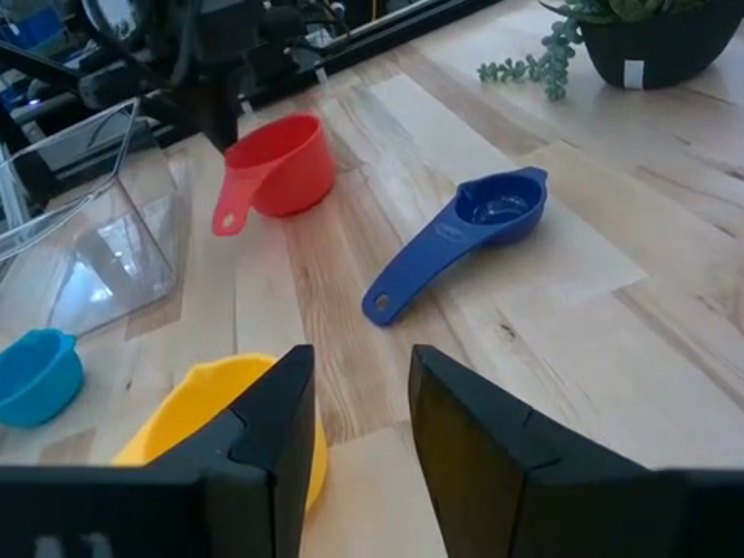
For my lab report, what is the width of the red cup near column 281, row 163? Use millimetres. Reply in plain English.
The real width of the red cup near column 281, row 163 is roughly 92 millimetres.
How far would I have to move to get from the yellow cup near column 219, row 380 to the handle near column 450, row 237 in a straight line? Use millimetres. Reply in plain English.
The estimated distance from the handle near column 450, row 237 to the yellow cup near column 219, row 380 is 151 millimetres.
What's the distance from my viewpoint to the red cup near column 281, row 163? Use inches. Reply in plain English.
The red cup near column 281, row 163 is at a depth of 15.2 inches.
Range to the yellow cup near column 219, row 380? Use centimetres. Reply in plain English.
In camera coordinates, the yellow cup near column 219, row 380 has a depth of 24.0 centimetres.
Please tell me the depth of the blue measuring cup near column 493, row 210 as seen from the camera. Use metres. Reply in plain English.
The camera is separated from the blue measuring cup near column 493, row 210 by 0.310 metres.
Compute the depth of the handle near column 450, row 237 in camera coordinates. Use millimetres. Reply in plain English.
In camera coordinates, the handle near column 450, row 237 has a depth of 289 millimetres.
